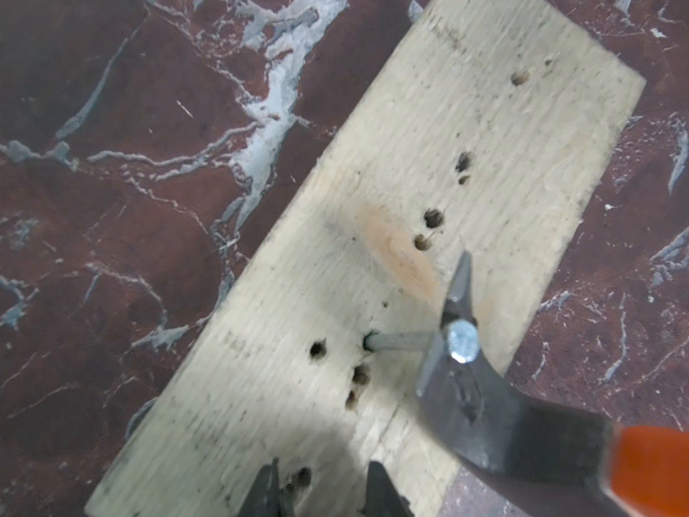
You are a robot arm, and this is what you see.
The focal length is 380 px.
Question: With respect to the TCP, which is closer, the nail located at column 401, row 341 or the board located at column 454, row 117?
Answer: nail

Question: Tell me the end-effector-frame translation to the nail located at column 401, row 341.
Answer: right 22 mm, up 22 mm and forward 23 mm

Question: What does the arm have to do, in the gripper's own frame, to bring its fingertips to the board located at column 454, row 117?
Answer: right 43 mm, up 72 mm and forward 67 mm

